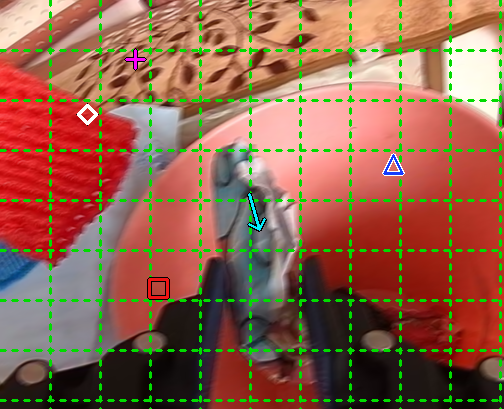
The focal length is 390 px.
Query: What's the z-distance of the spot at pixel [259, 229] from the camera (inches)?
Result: 4.8 inches
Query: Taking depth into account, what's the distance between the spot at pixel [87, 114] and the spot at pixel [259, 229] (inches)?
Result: 2.8 inches
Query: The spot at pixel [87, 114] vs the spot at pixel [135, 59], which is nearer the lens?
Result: The spot at pixel [87, 114]
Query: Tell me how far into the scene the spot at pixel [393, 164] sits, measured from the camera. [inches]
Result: 10.4 inches
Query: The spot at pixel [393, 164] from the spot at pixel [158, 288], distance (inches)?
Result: 7.0 inches
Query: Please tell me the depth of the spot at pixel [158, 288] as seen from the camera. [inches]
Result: 8.7 inches
